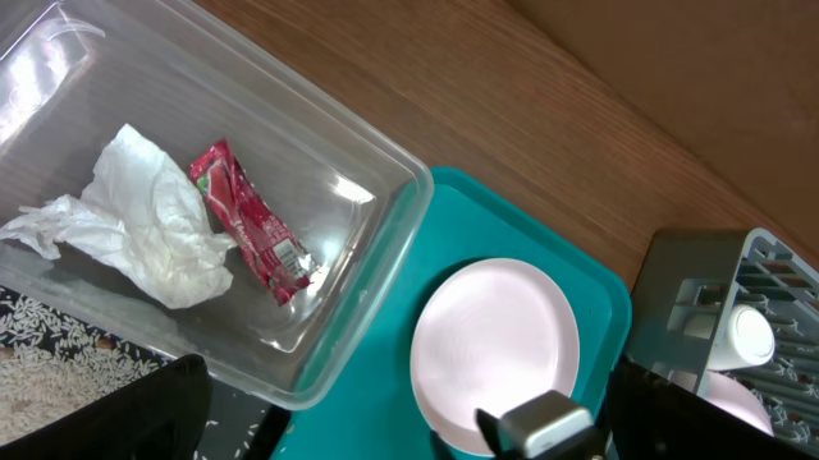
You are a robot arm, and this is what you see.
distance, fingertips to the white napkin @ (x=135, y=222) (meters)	0.272
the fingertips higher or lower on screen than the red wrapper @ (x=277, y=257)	lower
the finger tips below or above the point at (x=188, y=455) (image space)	above
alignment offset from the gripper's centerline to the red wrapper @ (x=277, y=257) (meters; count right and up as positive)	(-0.104, -0.087)
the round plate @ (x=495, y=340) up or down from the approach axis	down
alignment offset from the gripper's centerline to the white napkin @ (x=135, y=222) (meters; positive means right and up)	(-0.191, -0.048)
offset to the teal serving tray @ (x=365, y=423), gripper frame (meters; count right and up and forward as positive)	(-0.041, -0.244, 0.185)
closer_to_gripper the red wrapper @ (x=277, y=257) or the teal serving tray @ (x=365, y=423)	red wrapper
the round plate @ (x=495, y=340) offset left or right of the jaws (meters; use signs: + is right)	0.084
